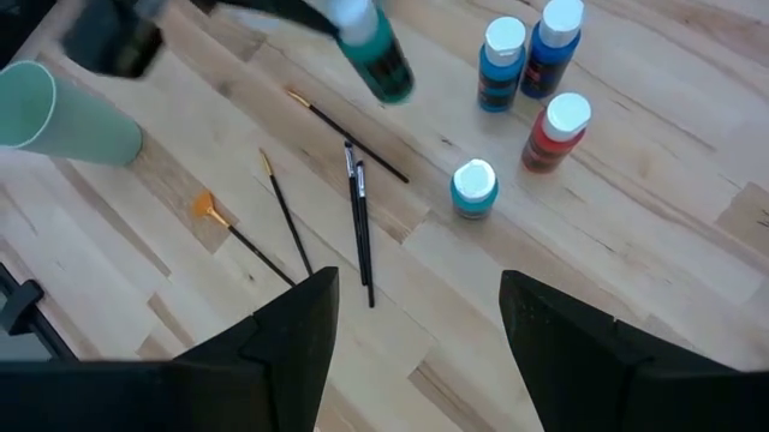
Prompt: In the wrist camera image, what side-to-side and up-down translation aligns the tool tip with the cup?
Response: Left: 11.9 inches, up: 0.8 inches

Prompt: from the fingertips, is the brushes under 4 inches away
Response: No

Prompt: How far must the jaws travel forward to reach the level of the bottles?
Response: Approximately 6.0 inches

Prompt: If we only count the gripper's forward direction, how far is the cup from the fingertips?
Response: Approximately 10.4 inches

Prompt: Left or right of the claw is the bottles?
Response: Right

